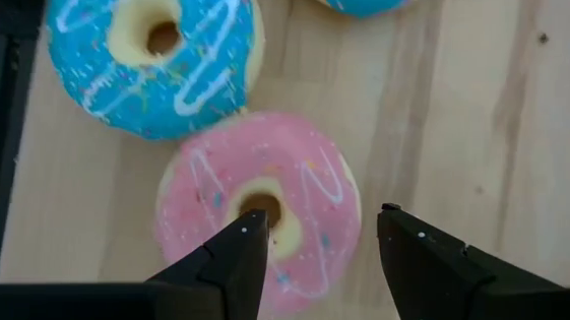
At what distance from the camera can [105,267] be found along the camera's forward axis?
0.503 ft

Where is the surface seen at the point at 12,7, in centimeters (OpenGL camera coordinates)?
(-12.5, 7.0, -15.2)

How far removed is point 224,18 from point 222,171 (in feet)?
0.191

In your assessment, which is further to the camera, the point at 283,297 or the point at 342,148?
the point at 342,148

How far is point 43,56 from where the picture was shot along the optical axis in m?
0.155

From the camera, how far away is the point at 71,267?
153 millimetres

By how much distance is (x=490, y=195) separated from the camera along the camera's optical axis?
156 mm

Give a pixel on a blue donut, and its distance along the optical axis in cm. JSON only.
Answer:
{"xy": [152, 52], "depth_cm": 13.5}

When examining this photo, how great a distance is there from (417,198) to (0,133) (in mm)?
198

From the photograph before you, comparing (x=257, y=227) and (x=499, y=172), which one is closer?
(x=257, y=227)

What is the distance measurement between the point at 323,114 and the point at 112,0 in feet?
0.321

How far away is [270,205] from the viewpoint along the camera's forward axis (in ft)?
0.434

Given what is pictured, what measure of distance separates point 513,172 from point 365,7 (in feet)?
0.349

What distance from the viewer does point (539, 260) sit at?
15.6 cm

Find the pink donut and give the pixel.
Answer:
(259,203)

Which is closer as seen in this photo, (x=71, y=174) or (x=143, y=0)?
(x=143, y=0)

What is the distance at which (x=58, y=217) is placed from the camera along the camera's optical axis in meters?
0.154

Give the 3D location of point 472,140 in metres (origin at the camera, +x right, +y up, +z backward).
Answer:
(0.091, 0.009, -0.156)

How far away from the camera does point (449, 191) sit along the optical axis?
156 millimetres
